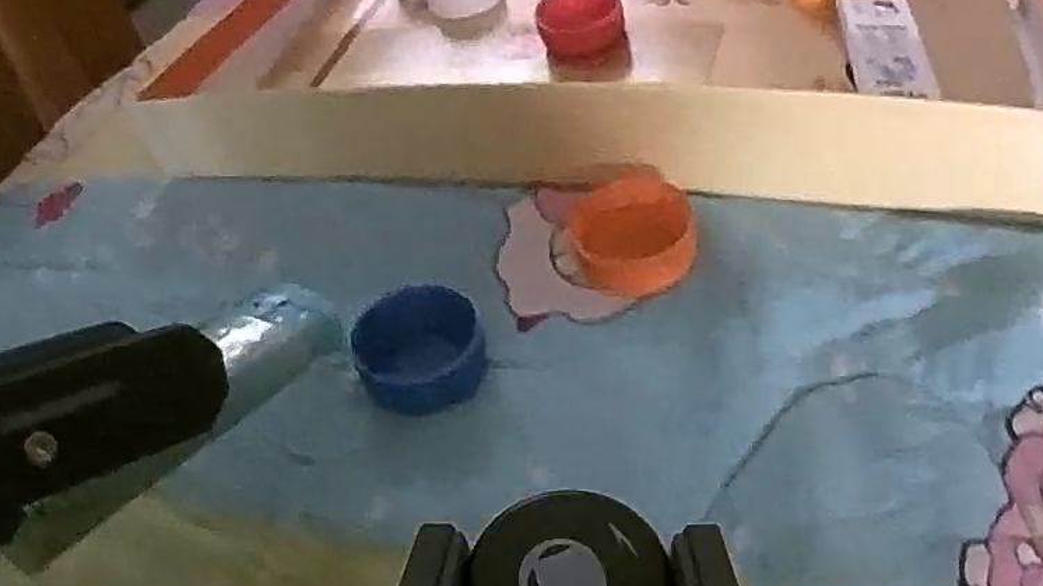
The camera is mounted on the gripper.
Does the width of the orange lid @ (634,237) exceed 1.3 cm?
yes
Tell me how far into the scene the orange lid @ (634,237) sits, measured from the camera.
20.6 cm
